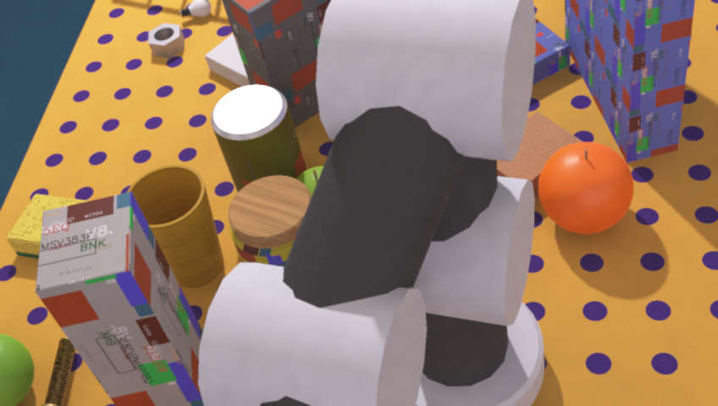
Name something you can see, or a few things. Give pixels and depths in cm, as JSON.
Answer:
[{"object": "nut", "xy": [166, 41], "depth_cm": 114.7}, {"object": "box", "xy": [119, 302], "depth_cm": 68.3}]

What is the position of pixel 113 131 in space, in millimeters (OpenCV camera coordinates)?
(-276, -81, 1085)

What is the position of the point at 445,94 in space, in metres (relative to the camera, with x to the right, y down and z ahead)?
(0.049, -0.062, 0.546)

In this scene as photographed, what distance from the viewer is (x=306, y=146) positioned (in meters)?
1.018

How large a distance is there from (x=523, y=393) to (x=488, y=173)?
218 millimetres

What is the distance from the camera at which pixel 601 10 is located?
0.889 meters

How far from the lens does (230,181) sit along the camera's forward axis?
1.002 m

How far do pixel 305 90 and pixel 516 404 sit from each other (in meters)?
0.424

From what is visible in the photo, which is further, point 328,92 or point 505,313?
point 505,313

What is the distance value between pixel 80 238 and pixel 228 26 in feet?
1.805

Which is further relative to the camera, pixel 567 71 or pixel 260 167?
pixel 567 71

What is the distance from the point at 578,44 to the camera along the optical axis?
0.999m

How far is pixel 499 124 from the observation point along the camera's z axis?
1.787 feet

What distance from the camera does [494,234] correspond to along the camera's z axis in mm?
625

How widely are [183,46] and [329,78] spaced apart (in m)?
0.634

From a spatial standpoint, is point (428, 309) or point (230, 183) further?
point (230, 183)

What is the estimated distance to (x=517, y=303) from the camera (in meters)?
0.685

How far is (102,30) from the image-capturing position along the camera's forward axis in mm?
1219
